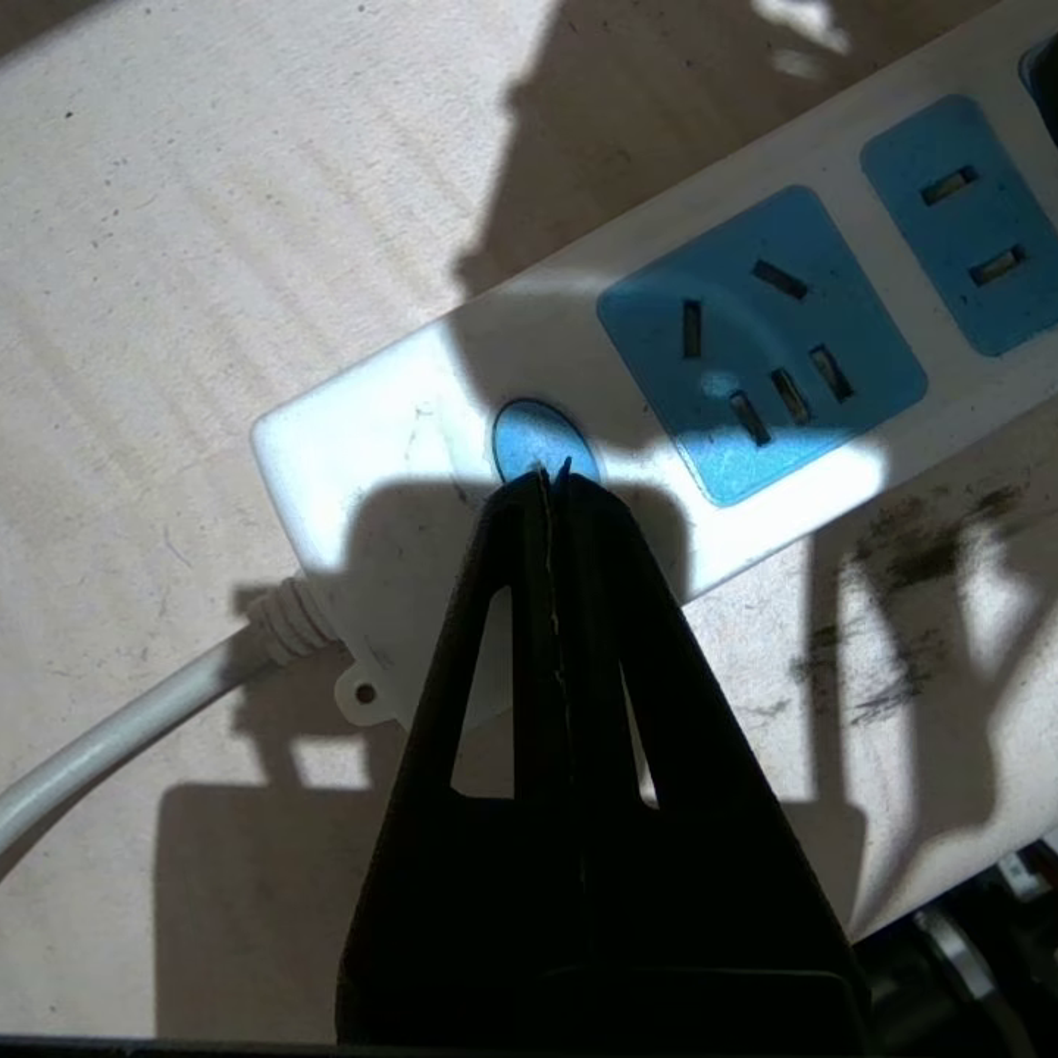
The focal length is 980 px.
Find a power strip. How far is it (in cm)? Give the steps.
Location: (828, 310)
Opposite edges: (663, 194), (842, 513)
Size in pixels = sqrt((842 - 663)^2 + (513 - 194)^2) = 366 px
True size ≈ 5.7 cm
Depth = focal length * true size / size in pixels = 980 * 5.7 / 366 = 15.3 cm
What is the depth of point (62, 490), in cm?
19.3
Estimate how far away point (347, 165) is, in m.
0.192
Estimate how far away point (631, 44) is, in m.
0.192
